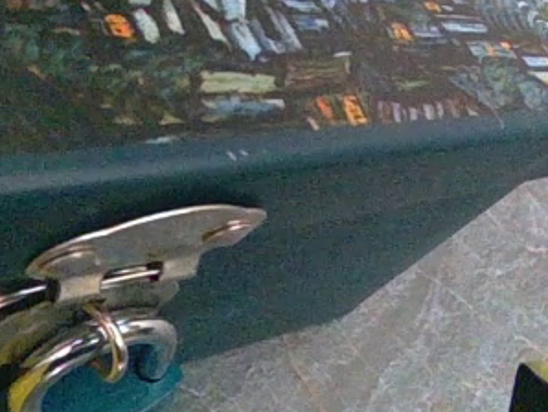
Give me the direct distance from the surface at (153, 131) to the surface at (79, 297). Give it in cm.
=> 2.1
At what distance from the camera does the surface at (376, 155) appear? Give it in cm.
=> 7.5
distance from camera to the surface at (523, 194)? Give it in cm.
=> 21.6
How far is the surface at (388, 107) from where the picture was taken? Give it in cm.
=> 7.8
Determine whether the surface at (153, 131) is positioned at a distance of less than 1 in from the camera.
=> no
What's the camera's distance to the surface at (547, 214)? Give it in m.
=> 0.216
